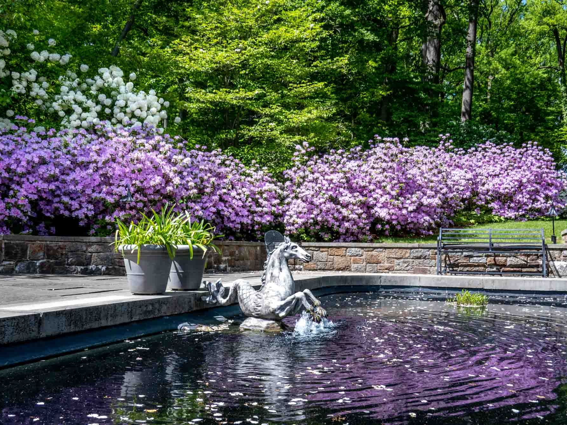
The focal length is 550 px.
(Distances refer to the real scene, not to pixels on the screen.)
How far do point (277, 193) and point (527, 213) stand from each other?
26.8 feet

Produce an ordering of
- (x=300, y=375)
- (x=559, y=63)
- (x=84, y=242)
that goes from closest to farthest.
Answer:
(x=300, y=375) < (x=84, y=242) < (x=559, y=63)

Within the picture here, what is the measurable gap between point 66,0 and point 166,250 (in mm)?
13901

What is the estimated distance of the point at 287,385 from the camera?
11.5 ft

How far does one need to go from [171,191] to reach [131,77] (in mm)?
4550

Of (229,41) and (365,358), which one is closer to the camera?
(365,358)

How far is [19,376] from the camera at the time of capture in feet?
11.6

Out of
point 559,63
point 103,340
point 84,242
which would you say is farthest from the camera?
point 559,63

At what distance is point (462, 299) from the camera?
8.30 m

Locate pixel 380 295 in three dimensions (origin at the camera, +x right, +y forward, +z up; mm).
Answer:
(1753, 9894, -1489)

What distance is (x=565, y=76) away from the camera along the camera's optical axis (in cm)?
2891

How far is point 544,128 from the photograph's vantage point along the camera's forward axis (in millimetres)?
28903

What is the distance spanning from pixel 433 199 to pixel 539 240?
256 centimetres

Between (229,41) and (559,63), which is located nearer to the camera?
(229,41)

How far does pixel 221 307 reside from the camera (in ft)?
22.4

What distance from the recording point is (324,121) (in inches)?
701

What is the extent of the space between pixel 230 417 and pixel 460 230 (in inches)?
411

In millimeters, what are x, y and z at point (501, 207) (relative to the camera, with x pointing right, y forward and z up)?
(6531, 16466, 163)

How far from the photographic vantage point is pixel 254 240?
13.4 metres

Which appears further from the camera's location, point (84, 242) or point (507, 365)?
point (84, 242)

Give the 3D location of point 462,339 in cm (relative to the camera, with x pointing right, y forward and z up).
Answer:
(174, 533, -123)

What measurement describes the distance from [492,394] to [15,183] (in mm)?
8606

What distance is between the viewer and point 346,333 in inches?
221
